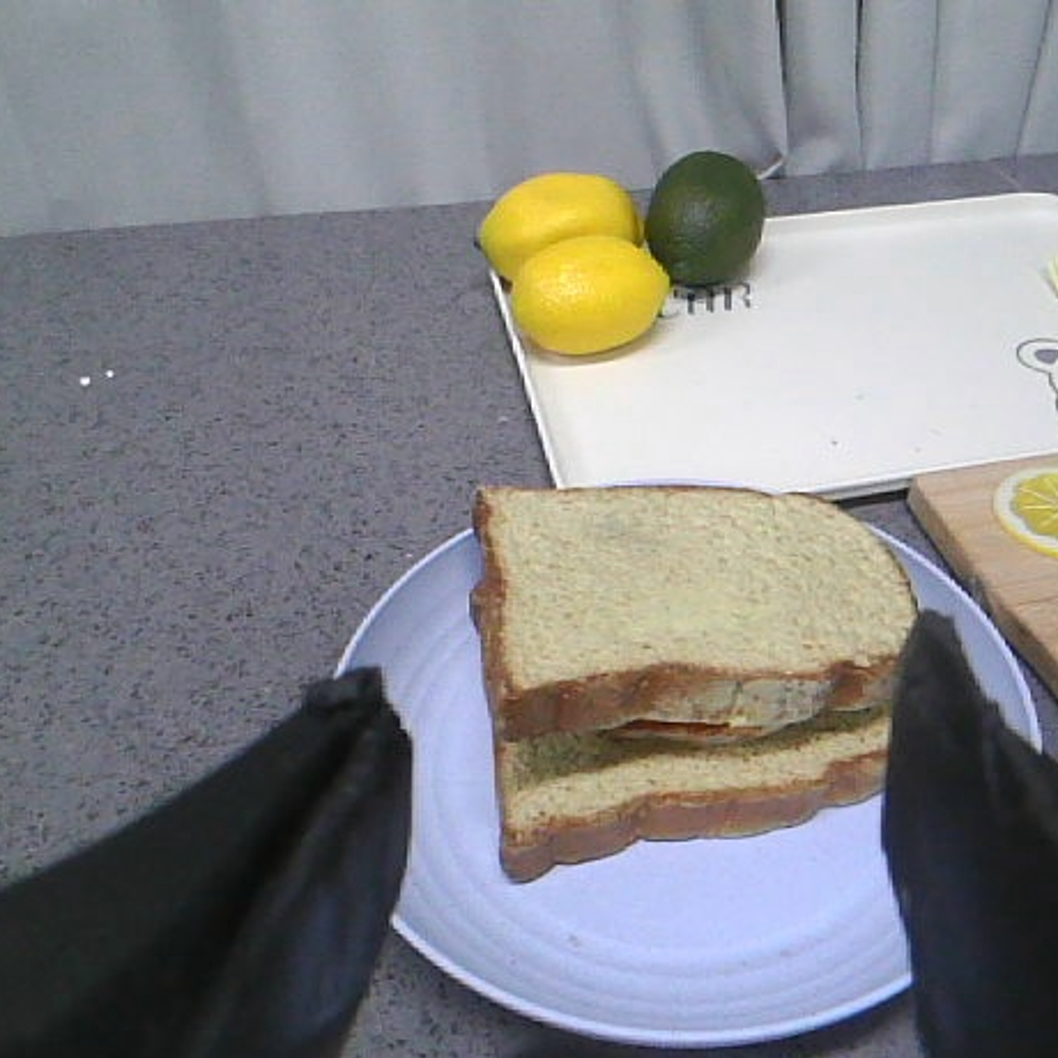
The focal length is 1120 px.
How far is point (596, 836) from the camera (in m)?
0.34
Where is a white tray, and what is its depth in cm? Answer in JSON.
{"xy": [891, 343], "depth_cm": 59.8}
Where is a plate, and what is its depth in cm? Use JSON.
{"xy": [764, 937], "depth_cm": 32.9}
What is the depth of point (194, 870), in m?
0.07
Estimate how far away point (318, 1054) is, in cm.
9.1
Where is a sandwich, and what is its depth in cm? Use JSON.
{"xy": [693, 645], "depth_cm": 33.6}
